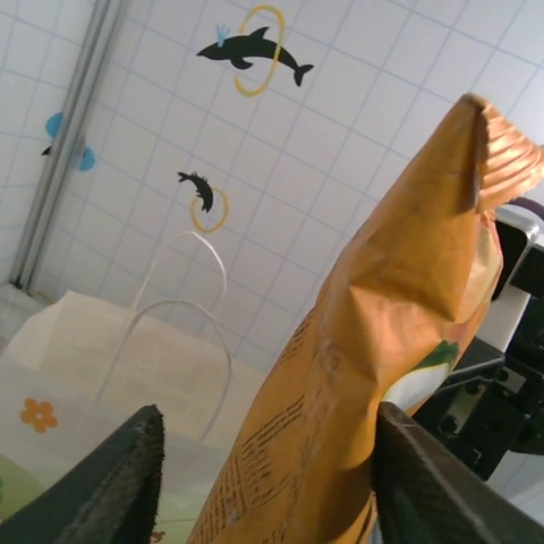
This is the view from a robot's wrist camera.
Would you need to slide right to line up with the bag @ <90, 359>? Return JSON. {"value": false}
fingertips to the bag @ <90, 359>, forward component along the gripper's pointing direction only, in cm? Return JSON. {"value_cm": 28.2}
